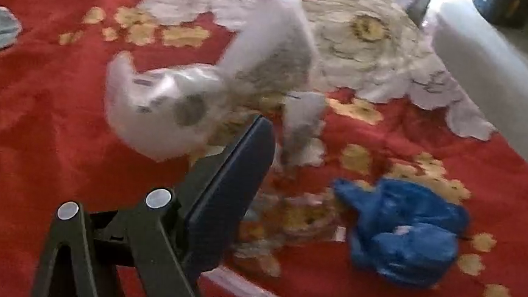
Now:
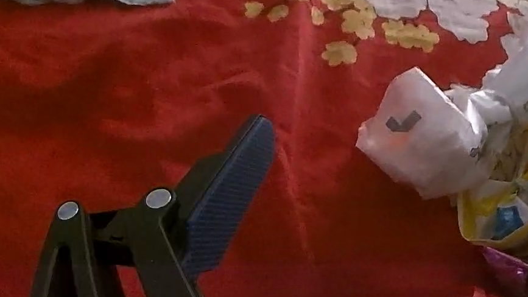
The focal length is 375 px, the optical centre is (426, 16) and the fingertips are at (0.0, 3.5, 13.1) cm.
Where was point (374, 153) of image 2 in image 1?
[114, 130]
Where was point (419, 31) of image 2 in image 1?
[193, 31]
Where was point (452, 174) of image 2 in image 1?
[155, 139]
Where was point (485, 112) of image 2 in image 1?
[188, 86]
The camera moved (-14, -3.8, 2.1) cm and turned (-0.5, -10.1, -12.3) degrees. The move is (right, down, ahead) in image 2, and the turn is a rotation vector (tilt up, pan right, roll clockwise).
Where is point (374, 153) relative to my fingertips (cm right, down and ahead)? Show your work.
Match in image 1: (114, 130)
Lens distortion: too large to triangulate
Estimated depth ≈ 16.6 cm
Right of the camera ≈ -2.5 cm
Down from the camera ≈ 6.4 cm
Offset = (right, down, depth) − fingertips = (-2.5, 6.4, 16.6) − (0.0, 3.5, 13.1) = (-2.5, 2.9, 3.5) cm
Would the fingertips close on that exact spot? no
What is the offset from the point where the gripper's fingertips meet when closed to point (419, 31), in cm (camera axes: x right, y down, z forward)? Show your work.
Match in image 1: (193, 31)
Lens distortion: too large to triangulate
Estimated depth ≈ 28.5 cm
Right of the camera = (x − centre x) × depth ÷ focal length = (419 − 426) × 28.5 ÷ 375 = -0.5 cm
Down from the camera = (y − centre y) × depth ÷ focal length = (31 − 16) × 28.5 ÷ 375 = 1.1 cm
Offset = (right, down, depth) − fingertips = (-0.5, 1.1, 28.5) − (0.0, 3.5, 13.1) = (-0.5, -2.4, 15.4) cm
Would the fingertips close on that exact spot? no
